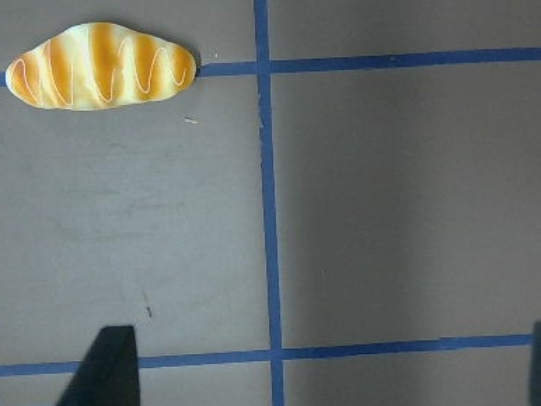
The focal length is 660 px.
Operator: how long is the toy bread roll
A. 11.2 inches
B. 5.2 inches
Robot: B. 5.2 inches
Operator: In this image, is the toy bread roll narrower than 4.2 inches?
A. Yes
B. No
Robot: A. Yes
